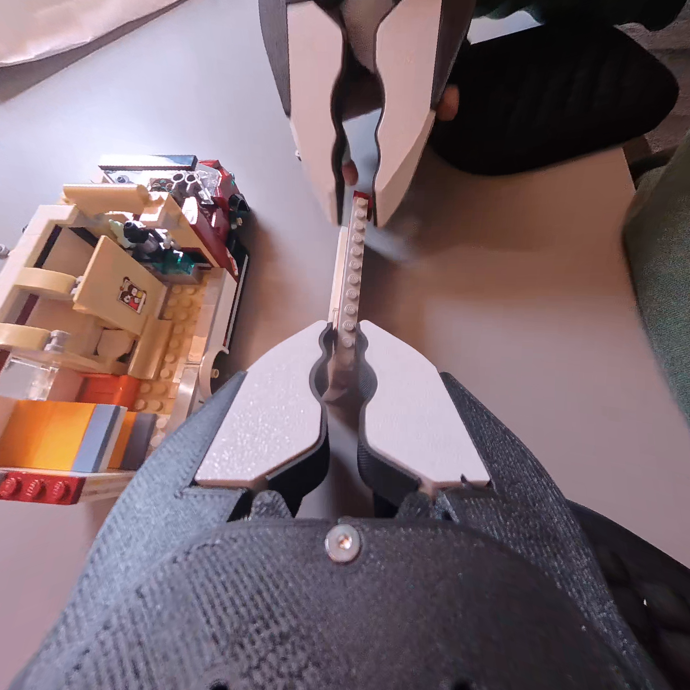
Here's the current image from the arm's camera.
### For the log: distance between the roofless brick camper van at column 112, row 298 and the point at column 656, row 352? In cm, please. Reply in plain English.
It's about 27 cm.

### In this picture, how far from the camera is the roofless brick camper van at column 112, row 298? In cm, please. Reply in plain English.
That's 13 cm.

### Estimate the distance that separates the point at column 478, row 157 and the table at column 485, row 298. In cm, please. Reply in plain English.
I get 11 cm.

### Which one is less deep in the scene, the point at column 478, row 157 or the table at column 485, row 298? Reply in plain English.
The closer one is the table at column 485, row 298.

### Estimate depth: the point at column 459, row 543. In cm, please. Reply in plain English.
Depth: 5 cm.

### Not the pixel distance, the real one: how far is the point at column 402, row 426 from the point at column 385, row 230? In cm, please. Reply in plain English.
Estimated: 16 cm.

